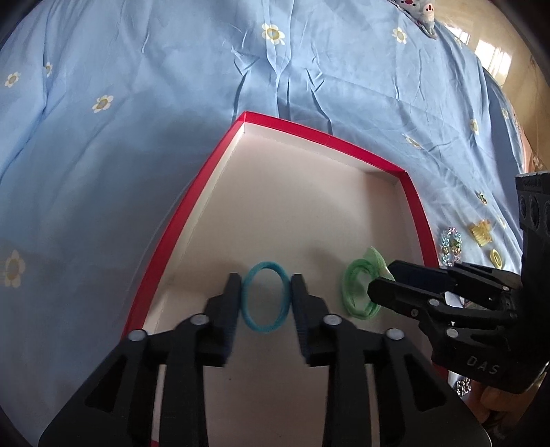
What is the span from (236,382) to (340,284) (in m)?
0.096

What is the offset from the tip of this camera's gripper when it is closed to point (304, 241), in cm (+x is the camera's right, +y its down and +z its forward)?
(3.0, -2.3, 2.6)

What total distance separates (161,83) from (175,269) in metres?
0.330

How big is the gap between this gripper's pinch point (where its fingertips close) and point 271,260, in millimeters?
17

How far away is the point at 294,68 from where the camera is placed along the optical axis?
29.2cm

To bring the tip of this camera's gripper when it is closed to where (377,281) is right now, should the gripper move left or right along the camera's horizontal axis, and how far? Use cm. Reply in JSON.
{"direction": "right", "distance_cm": 7.2}

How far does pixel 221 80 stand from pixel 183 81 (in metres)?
0.064

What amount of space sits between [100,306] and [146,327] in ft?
0.168

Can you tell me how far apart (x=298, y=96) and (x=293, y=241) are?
11.04 inches

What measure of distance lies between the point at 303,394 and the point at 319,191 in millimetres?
166

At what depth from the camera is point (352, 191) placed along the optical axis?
0.204 metres

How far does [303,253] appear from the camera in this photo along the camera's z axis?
0.493 feet

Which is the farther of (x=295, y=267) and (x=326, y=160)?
(x=326, y=160)

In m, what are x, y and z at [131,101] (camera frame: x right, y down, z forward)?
(-0.226, -0.209, 0.258)

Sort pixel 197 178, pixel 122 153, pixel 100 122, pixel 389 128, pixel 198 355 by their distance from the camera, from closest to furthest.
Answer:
pixel 198 355 → pixel 197 178 → pixel 122 153 → pixel 100 122 → pixel 389 128

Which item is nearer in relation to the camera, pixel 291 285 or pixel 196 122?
pixel 291 285

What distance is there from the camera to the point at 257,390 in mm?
92

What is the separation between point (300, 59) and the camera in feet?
0.935

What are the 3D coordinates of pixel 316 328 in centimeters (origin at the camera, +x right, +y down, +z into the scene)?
(2.0, 4.1, 7.5)

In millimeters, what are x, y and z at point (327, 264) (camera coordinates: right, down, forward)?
(46, 29, 149)

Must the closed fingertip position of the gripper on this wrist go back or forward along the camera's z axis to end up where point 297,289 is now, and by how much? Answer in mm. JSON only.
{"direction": "back", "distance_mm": 28}

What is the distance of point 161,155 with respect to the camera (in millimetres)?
203

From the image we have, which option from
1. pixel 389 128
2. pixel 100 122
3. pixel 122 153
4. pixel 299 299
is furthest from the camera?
pixel 389 128

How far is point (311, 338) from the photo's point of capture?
0.235 feet

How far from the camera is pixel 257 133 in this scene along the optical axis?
218mm

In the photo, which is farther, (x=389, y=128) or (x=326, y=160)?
(x=389, y=128)

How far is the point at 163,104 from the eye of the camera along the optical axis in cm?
26.6
